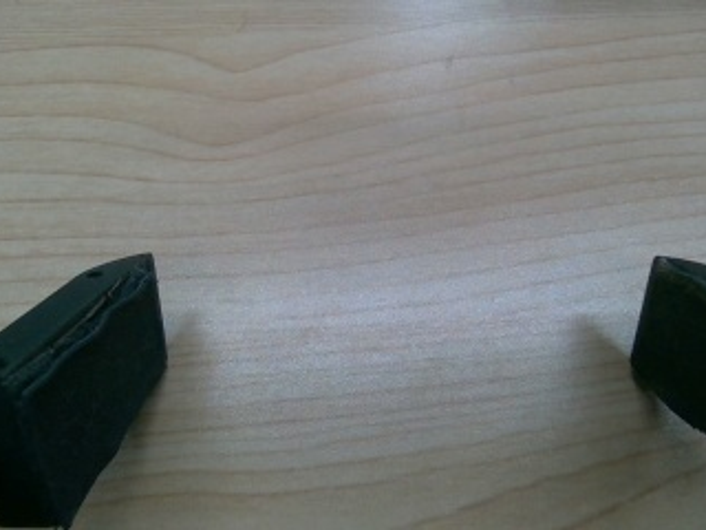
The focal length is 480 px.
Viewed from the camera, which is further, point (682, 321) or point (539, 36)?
point (539, 36)

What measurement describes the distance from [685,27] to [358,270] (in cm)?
16.6

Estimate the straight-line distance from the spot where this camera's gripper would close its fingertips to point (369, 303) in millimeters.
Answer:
27

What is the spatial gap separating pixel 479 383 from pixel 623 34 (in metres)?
0.152

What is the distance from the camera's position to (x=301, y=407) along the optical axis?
0.124 m

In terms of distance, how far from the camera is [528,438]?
0.395 ft

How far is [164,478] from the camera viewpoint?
11.4 centimetres

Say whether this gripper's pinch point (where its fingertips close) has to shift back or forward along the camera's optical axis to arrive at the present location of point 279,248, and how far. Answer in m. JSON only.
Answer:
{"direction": "forward", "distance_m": 0.032}

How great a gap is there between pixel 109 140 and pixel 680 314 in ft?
0.555

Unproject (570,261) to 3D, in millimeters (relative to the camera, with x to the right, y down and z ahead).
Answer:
(64, -1, 142)

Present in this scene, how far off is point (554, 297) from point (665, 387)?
0.049 metres

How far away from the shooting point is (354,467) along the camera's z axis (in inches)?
4.64

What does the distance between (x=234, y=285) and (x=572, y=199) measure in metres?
0.108

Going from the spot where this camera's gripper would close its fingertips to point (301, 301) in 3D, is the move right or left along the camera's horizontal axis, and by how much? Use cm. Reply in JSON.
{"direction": "left", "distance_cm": 2.4}

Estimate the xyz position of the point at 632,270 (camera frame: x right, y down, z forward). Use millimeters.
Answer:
(82, 2, 141)

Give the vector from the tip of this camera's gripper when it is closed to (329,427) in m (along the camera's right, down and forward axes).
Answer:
(-0.015, 0.039, 0.010)

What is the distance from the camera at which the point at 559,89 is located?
0.172 meters

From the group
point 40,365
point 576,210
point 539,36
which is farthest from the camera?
point 539,36

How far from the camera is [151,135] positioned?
0.163m

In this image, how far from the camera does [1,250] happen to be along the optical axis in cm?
14.4

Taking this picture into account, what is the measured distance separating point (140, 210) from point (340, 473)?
9.9cm

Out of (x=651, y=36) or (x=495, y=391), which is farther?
(x=651, y=36)

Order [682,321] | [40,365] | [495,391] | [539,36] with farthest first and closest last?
[539,36]
[495,391]
[682,321]
[40,365]

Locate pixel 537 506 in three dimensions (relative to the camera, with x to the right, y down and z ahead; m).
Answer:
(0.044, 0.058, 0.114)

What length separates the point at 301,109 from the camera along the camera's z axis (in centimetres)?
16.8

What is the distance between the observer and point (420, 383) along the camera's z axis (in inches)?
4.98
